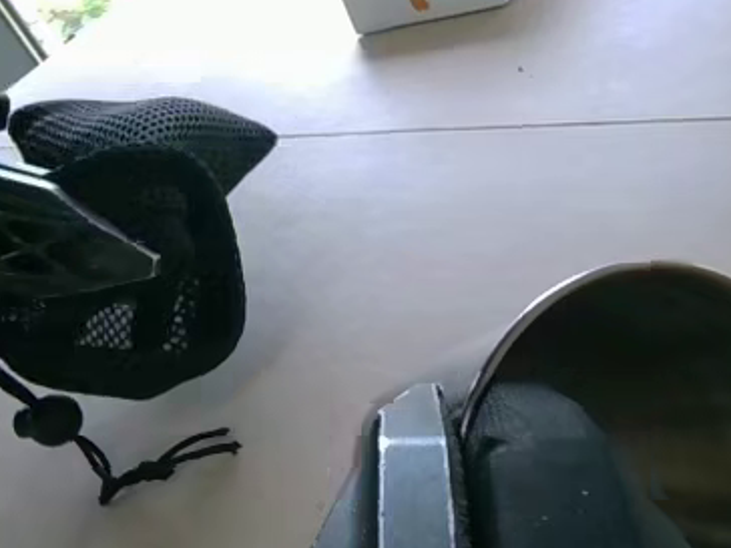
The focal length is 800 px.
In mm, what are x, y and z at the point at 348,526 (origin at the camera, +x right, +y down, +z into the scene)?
(-1, 22, 66)

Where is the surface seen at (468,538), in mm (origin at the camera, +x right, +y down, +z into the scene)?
(9, 22, 64)

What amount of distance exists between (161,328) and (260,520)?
61mm

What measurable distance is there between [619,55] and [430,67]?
0.094m

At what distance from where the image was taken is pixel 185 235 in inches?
8.66

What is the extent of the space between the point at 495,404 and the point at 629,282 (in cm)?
3.6

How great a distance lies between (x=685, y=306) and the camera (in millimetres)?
109

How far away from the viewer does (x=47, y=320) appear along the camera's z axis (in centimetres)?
21.9

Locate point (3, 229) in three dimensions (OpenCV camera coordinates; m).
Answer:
(-0.086, -0.010, 0.192)

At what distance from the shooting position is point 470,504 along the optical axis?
68 millimetres

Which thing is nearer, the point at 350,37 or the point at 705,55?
the point at 705,55

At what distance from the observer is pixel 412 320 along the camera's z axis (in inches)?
9.91

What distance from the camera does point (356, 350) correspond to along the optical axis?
0.828ft

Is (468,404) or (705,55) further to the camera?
(705,55)

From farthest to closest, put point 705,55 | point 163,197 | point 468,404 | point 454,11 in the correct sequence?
1. point 454,11
2. point 705,55
3. point 163,197
4. point 468,404

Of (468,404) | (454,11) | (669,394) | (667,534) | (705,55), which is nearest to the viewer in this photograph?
(667,534)

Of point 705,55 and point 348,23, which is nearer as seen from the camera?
point 705,55

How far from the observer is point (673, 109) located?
0.273 meters

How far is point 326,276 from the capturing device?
29.0cm

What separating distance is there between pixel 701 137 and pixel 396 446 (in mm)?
219

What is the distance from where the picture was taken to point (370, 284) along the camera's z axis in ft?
0.905

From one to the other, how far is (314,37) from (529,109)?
208 mm
